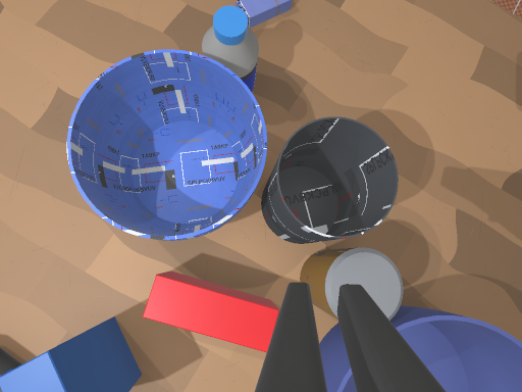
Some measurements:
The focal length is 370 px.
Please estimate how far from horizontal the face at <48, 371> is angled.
1°
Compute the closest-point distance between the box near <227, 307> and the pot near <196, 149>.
0.03 meters
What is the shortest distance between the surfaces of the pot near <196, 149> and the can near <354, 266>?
0.09 meters
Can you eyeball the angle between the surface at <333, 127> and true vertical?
0°
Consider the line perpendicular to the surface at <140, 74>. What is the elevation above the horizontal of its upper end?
2°
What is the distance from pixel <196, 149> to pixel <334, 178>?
0.16 meters
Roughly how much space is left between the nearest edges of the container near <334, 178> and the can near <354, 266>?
0.01 meters
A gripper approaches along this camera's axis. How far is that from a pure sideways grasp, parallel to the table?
80°
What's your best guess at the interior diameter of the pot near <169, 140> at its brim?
0.16 meters
